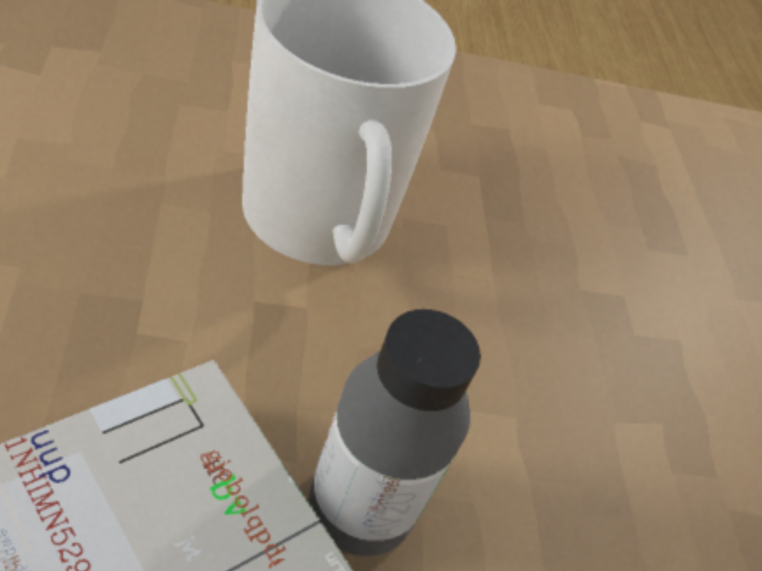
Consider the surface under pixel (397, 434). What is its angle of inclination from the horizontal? 66°
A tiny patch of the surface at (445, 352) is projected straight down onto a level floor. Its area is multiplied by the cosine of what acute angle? 0°
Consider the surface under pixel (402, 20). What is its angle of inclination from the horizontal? 89°
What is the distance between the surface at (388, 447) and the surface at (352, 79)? 15.1 centimetres
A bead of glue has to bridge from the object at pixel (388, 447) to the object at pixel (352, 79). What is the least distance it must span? 7.6 centimetres
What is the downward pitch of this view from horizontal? 46°
